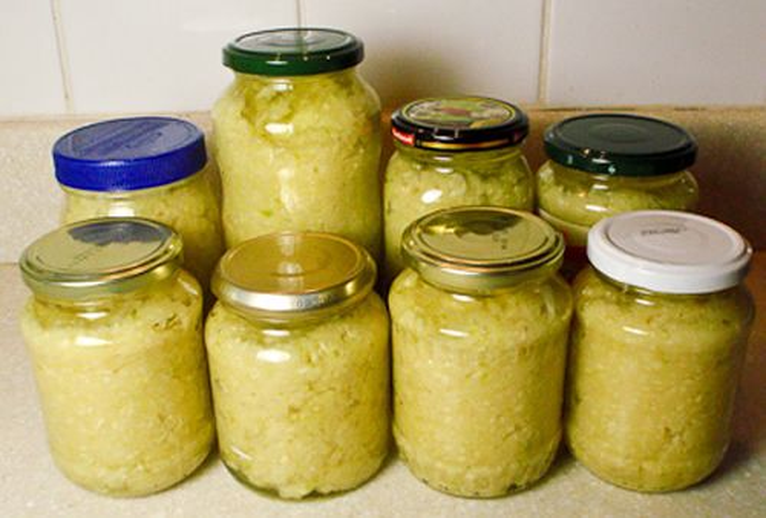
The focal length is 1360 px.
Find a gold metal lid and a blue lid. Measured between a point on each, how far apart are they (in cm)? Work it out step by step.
Gold metal lid: pixel (293, 276), depth ~ 58.9 cm
Blue lid: pixel (129, 154), depth ~ 63.3 cm
Gap in the image plane ~ 9.7 cm
Depth gap = 63.3 - 58.9 = 4.4 cm
Straight-line distance = sqrt(gap in the image plane**2 + depth gap**2) = sqrt(9.7**2 + 4.4**2) = 10.7 cm
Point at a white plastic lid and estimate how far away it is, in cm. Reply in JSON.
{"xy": [668, 252], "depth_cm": 57.5}
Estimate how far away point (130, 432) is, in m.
0.594
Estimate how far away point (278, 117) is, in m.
0.629
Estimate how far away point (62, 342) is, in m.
0.580
